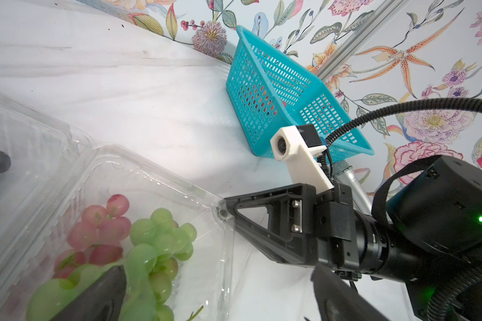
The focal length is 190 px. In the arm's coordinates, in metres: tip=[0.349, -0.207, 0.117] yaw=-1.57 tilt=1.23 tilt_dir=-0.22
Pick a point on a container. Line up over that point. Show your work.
Container: pixel (12, 254)
Where the gripper would land: (153, 304)
Error right in the image ≈ -0.105 m
Error up in the image ≈ 0.020 m
Image right, in the arm's axes = (cos(yaw), sin(yaw)) = (cos(-1.57), sin(-1.57)) = (0.001, -1.000)
Image up, in the arm's axes = (-sin(yaw), cos(yaw)) = (1.000, 0.001)
Move = error right × image right + error up × image up = -0.105 × (0.001, -1.000) + 0.020 × (1.000, 0.001) = (0.020, 0.105) m
New position = tip + move = (0.349, -0.207) + (0.020, 0.105) = (0.369, -0.102) m
Distance to move = √(0.020² + 0.105²) = 0.107 m
Lined up before the move (within 0.02 m)? 0.107 ≥ 0.02, so no
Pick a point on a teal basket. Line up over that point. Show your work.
Teal basket: pixel (271, 109)
Where the gripper would land: (153, 304)
Error right in the image ≈ 0.107 m
Error up in the image ≈ 0.238 m
Image right, in the arm's axes = (cos(yaw), sin(yaw)) = (cos(-1.57), sin(-1.57)) = (0.001, -1.000)
Image up, in the arm's axes = (-sin(yaw), cos(yaw)) = (1.000, 0.001)
Move = error right × image right + error up × image up = 0.107 × (0.001, -1.000) + 0.238 × (1.000, 0.001) = (0.238, -0.107) m
New position = tip + move = (0.349, -0.207) + (0.238, -0.107) = (0.587, -0.314) m
Distance to move = √(0.238² + (-0.107)²) = 0.261 m
Lined up before the move (within 0.02 m)? 0.261 ≥ 0.02, so no
